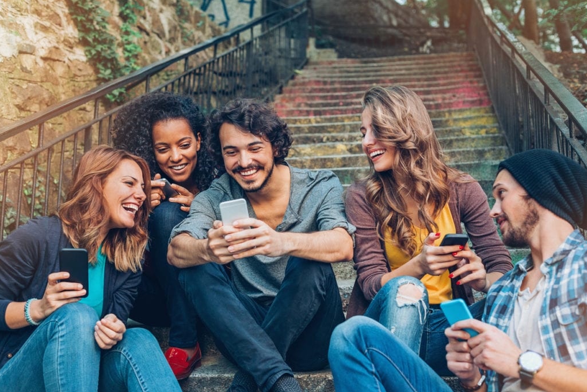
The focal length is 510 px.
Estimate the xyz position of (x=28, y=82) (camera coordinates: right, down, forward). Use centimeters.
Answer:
(-175, -75, 340)

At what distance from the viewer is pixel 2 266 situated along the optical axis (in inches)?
70.6

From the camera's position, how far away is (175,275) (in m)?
2.20

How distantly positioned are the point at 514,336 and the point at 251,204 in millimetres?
1275

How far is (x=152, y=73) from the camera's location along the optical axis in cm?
358

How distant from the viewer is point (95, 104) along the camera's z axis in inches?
118

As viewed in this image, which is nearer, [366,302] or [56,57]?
[366,302]

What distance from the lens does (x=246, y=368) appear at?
183 cm

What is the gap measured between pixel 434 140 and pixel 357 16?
37.0 ft

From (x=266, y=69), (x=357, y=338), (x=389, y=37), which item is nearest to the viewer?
(x=357, y=338)

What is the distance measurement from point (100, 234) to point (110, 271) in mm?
152

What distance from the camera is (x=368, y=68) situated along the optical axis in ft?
24.3

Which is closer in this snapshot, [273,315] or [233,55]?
[273,315]

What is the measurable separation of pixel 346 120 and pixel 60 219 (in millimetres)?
3933

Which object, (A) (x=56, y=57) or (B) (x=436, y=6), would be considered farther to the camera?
(B) (x=436, y=6)

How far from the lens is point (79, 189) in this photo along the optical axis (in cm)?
202

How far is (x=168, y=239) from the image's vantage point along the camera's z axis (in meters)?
2.28

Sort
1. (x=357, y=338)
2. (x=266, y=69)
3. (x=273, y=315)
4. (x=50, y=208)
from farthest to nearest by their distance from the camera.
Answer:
(x=266, y=69), (x=50, y=208), (x=273, y=315), (x=357, y=338)

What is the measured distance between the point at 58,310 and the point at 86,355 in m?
0.18

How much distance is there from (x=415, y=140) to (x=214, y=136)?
3.06 feet

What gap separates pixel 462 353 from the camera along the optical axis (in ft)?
4.87

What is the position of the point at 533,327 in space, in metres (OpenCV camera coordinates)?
(0.67, 0.37, 1.44)

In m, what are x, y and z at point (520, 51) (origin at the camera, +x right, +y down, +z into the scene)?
(1.71, -1.09, 3.88)
